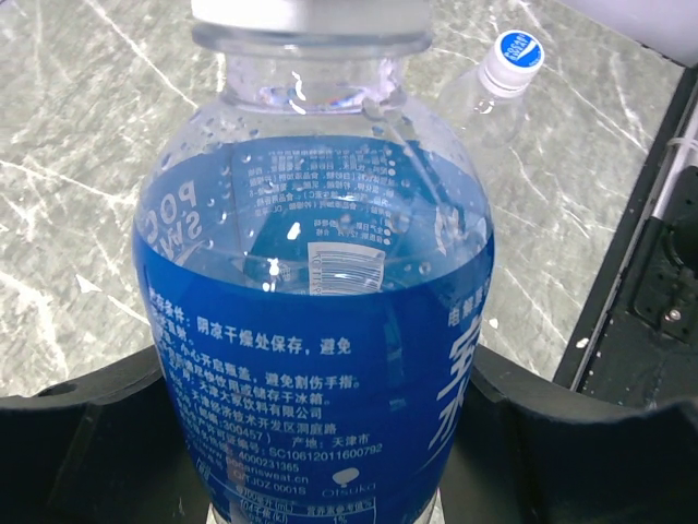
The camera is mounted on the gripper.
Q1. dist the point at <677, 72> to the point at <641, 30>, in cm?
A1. 7.8

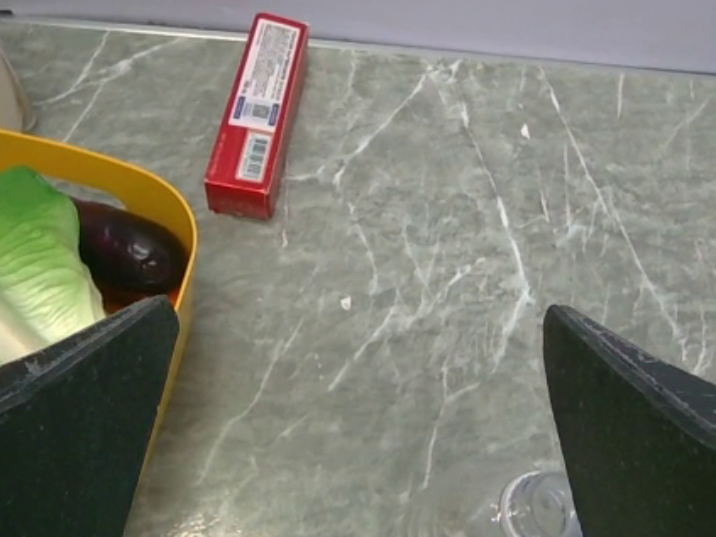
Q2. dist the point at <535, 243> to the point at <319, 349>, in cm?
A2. 20.8

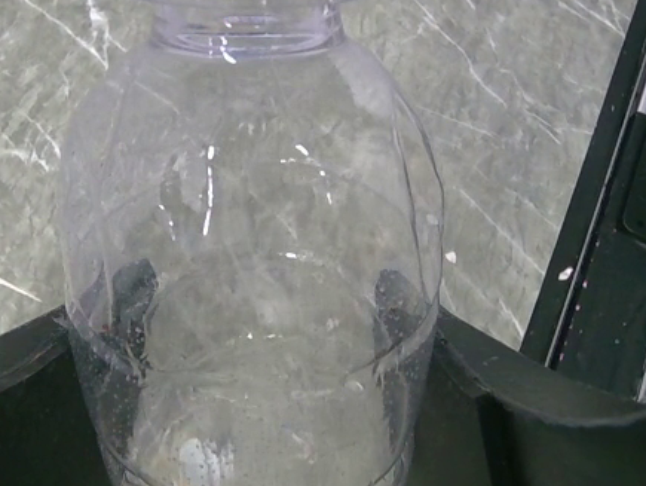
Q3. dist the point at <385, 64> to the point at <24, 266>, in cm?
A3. 33.8

